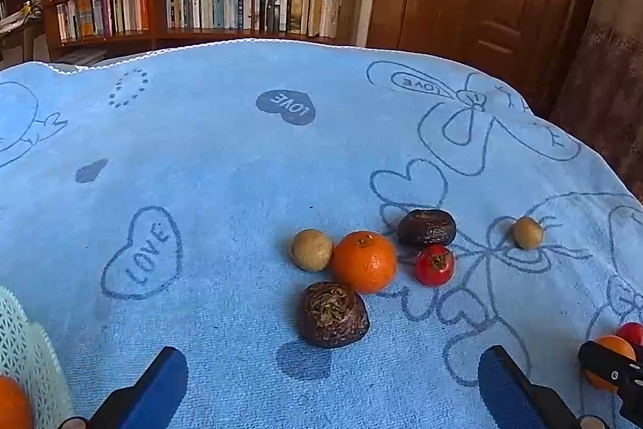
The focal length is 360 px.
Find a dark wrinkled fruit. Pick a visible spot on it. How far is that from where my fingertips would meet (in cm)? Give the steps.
Where the fingertips would meet: at (329, 344), depth ≈ 13.1 cm
Dark wrinkled fruit: at (333, 315), depth ≈ 19.1 cm
Ahead = object depth - fingertip depth = 19.1 - 13.1 = 6.0 cm
Right of the fingertips ≈ 0.2 cm
Down from the fingertips ≈ 0.0 cm
Distance = sqrt(ahead^2 + right^2 + down^2) = sqrt(6.0^2 + 0.2^2 + 0.0^2) = 6.0 cm
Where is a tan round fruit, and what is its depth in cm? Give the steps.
Position in the image: (311, 249)
Opposite edges: (291, 240), (330, 259)
Span in the image = sqrt((330 - 291)^2 + (259 - 240)^2) = 43 px
True span ≈ 2.7 cm
Depth = focal length * true span / span in the image = 360 * 2.7 / 43 = 22.6 cm
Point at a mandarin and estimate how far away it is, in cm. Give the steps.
Position in the image: (364, 262)
Opposite edges: (342, 238), (388, 285)
Span in the image = sqrt((388 - 342)^2 + (285 - 238)^2) = 66 px
True span ≈ 3.9 cm
Depth = focal length * true span / span in the image = 360 * 3.9 / 66 = 21.3 cm
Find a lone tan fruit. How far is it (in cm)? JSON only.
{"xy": [528, 233], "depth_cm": 26.2}
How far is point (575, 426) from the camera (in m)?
0.065
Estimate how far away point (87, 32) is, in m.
1.292
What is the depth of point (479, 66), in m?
1.244
